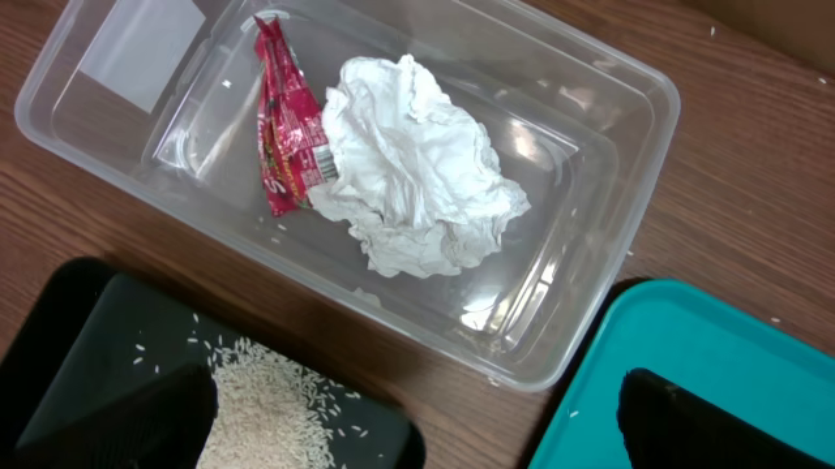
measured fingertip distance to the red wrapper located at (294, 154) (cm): 24.1
